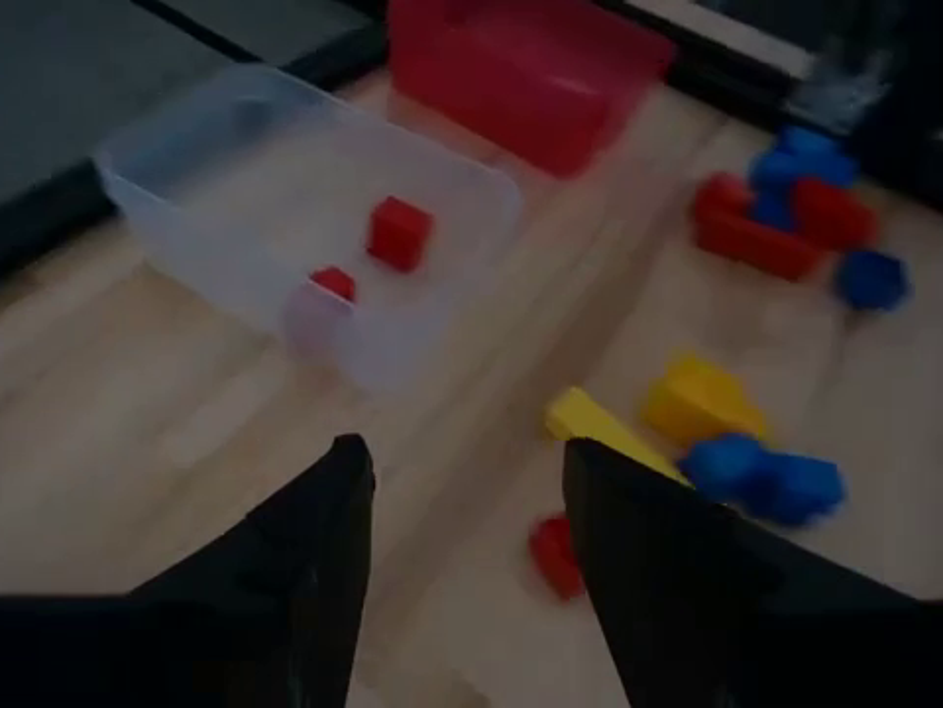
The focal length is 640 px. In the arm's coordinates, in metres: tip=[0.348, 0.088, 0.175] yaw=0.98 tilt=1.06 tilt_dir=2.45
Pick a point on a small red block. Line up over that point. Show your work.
Small red block: pixel (551, 537)
Going straight down, the gripper lands at: (367, 703)
Error right in the image ≈ 0.070 m
Error up in the image ≈ 0.059 m
Image right, in the arm's axes = (cos(yaw), sin(yaw)) = (cos(0.98), sin(0.98)) = (0.557, 0.830)
Image up, in the arm's axes = (-sin(yaw), cos(yaw)) = (-0.830, 0.557)
Move = error right × image right + error up × image up = 0.070 × (0.557, 0.830) + 0.059 × (-0.830, 0.557) = (-0.010, 0.091) m
Goal = tip + move = (0.348, 0.088) + (-0.010, 0.091) = (0.338, 0.179) m
Length of the move = √((-0.010)² + 0.091²) = 0.092 m
Lined up already (within 0.02 m)? 0.092 ≥ 0.02, so no
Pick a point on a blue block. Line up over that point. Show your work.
Blue block: pixel (873, 284)
Going straight down, the gripper lands at: (367, 703)
Error right in the image ≈ 0.306 m
Error up in the image ≈ 0.241 m
Image right, in the arm's axes = (cos(yaw), sin(yaw)) = (cos(0.98), sin(0.98)) = (0.557, 0.830)
Image up, in the arm's axes = (-sin(yaw), cos(yaw)) = (-0.830, 0.557)
Move = error right × image right + error up × image up = 0.306 × (0.557, 0.830) + 0.241 × (-0.830, 0.557) = (-0.030, 0.388) m
Goal = tip + move = (0.348, 0.088) + (-0.030, 0.388) = (0.318, 0.476) m
Length of the move = √((-0.030)² + 0.388²) = 0.389 m
Lined up already (within 0.02 m)? 0.389 ≥ 0.02, so no
